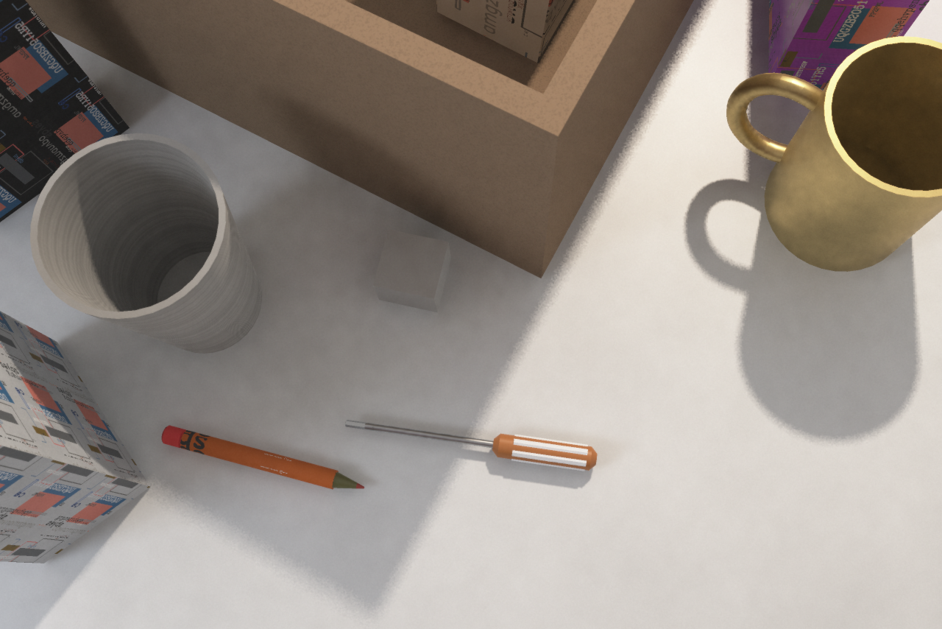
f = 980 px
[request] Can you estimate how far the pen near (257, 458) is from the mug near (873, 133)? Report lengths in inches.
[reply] Around 14.1in.
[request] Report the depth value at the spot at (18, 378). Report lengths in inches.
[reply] Around 16.3in.
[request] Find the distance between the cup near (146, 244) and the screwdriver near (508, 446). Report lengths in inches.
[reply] Around 8.2in.
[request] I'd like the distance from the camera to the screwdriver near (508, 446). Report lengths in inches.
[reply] Around 18.9in.
